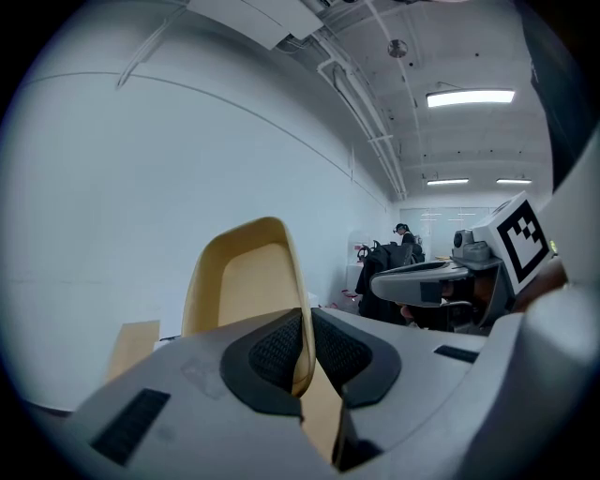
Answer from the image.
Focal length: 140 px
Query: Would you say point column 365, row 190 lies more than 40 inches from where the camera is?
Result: yes
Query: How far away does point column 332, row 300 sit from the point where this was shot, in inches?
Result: 67.5
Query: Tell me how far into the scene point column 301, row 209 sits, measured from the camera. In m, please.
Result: 1.224
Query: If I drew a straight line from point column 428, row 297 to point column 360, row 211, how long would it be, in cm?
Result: 237.4
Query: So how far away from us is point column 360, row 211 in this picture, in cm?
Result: 224.0
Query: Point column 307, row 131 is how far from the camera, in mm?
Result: 1209
